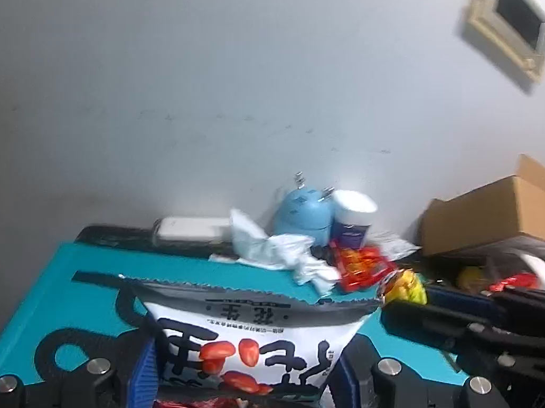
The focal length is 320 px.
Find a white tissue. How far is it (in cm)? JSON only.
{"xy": [278, 253], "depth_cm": 45.9}
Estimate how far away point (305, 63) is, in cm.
42.4
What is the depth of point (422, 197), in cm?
53.9
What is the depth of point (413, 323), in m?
0.126
